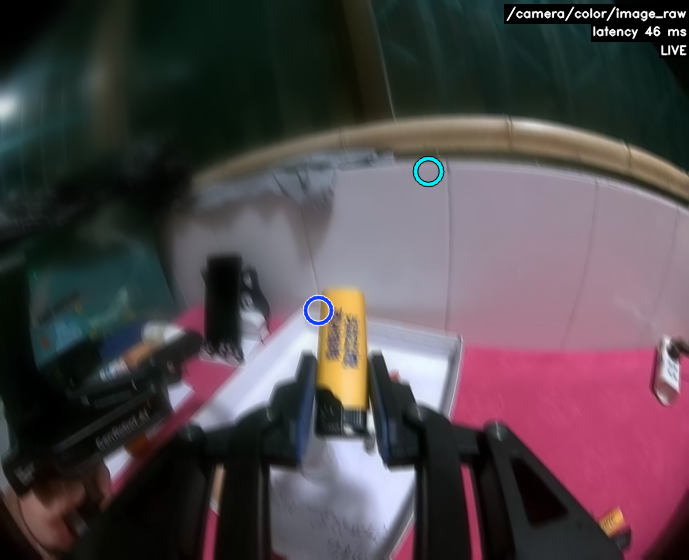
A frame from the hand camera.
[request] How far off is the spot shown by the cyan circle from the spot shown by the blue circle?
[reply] Estimated: 256 millimetres.
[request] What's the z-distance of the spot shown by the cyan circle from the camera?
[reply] Maybe 269 millimetres.
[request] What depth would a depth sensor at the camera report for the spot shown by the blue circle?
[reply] 410 millimetres, roughly.
